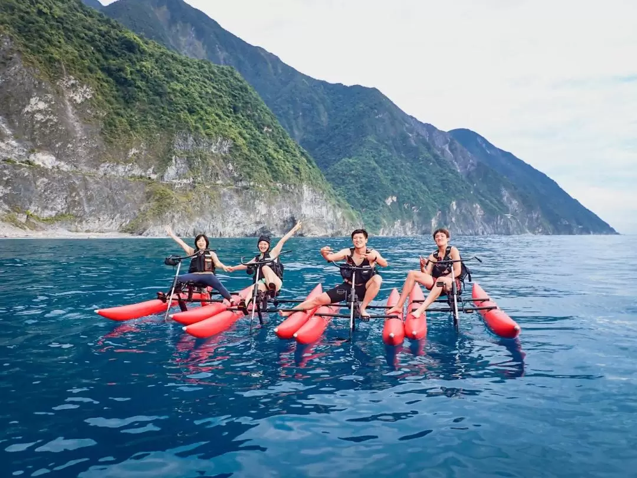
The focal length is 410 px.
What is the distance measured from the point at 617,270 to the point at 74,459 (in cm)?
2543

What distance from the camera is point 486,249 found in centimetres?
4291

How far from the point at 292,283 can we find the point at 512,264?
1601cm

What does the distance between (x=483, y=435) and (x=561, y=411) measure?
129cm

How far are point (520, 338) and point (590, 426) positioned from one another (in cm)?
376

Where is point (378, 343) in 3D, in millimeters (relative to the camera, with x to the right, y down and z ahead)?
(1167, 2029, 8047)

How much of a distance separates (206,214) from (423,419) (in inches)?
3022

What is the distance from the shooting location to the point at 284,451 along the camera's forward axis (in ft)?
13.4

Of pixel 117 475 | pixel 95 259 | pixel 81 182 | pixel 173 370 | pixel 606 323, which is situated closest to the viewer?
pixel 117 475

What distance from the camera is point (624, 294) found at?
13656 millimetres

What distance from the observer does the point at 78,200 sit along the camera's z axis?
62812 millimetres

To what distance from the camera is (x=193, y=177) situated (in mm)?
79750

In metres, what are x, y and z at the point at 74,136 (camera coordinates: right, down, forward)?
(-39.33, -16.50, 66.56)

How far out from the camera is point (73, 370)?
6.15 meters

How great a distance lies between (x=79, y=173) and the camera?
64.8 meters

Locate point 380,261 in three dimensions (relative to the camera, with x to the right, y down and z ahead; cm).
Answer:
(130, 47, 860)

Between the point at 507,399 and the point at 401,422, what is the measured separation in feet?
5.26

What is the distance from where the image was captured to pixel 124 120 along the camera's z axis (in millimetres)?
75438

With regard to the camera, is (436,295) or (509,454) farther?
(436,295)

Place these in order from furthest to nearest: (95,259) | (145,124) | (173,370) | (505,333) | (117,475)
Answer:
(145,124)
(95,259)
(505,333)
(173,370)
(117,475)

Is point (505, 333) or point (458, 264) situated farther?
point (458, 264)

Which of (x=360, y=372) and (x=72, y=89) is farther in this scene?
(x=72, y=89)

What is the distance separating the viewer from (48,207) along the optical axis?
59750 mm
